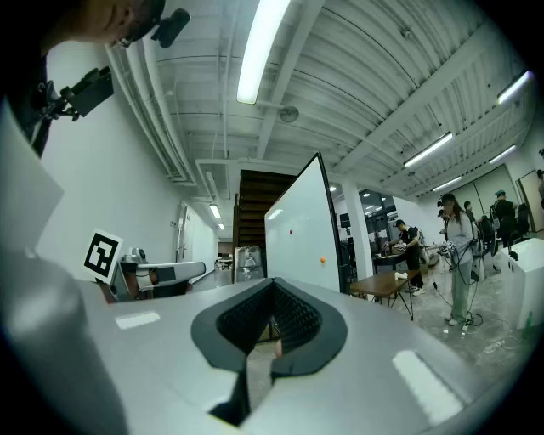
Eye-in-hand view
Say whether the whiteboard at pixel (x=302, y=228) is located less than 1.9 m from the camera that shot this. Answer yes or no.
yes
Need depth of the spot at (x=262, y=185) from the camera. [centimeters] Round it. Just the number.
270
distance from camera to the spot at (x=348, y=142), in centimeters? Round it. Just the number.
190
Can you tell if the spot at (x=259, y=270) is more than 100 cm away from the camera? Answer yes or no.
yes
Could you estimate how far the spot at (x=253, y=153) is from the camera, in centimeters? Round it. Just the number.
216
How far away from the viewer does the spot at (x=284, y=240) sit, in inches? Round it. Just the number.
42
